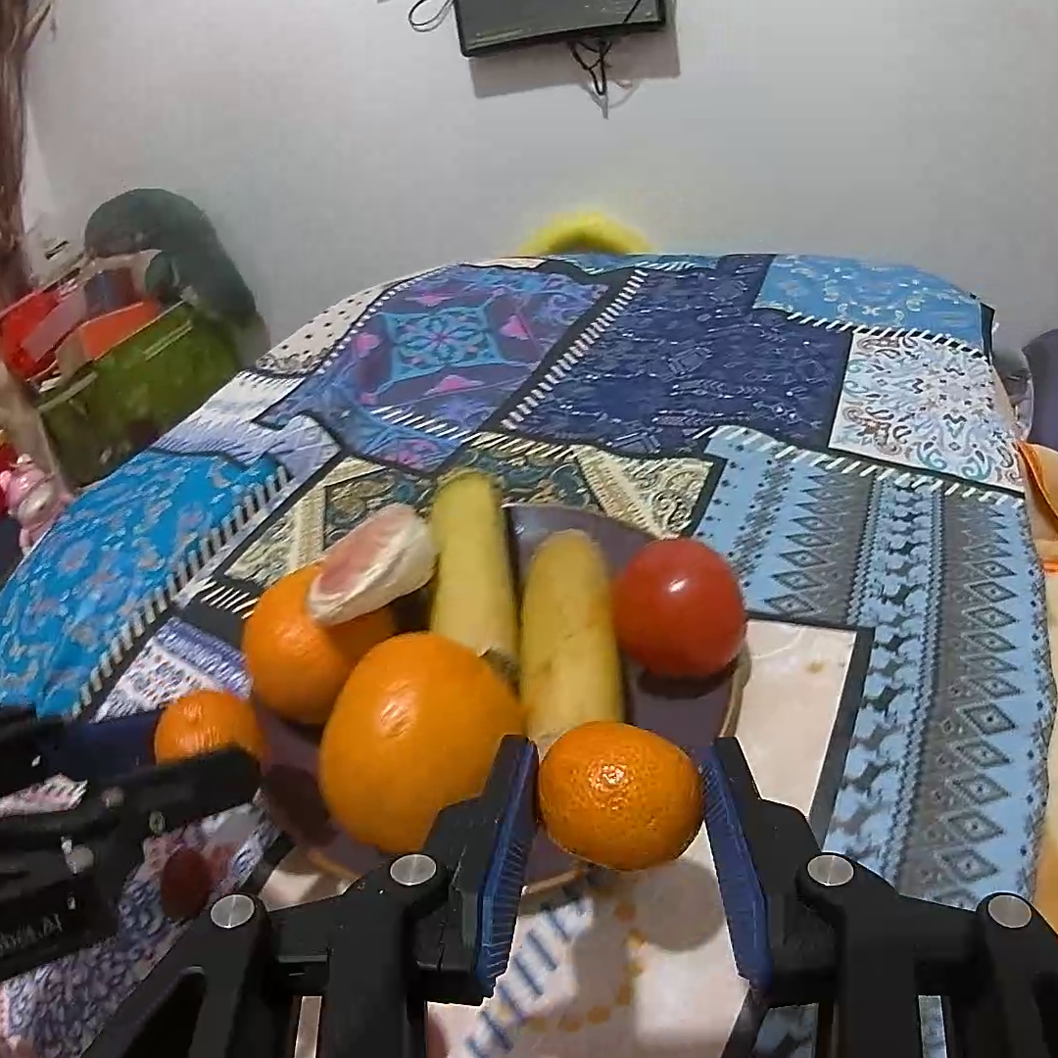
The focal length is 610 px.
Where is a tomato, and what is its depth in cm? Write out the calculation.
Location: (678, 603)
Opposite edges: (670, 539), (687, 677)
Span in pixels = sqrt((687 - 670)^2 + (677 - 539)^2) = 139 px
Actual span: about 4.7 cm
Distance from the camera = focal length * actual span / span in pixels = 610 * 4.7 / 139 = 20.6 cm
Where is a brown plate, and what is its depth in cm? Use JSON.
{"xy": [689, 714], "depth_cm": 20.4}
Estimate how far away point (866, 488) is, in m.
0.30
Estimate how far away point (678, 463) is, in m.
0.33
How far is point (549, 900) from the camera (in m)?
0.17
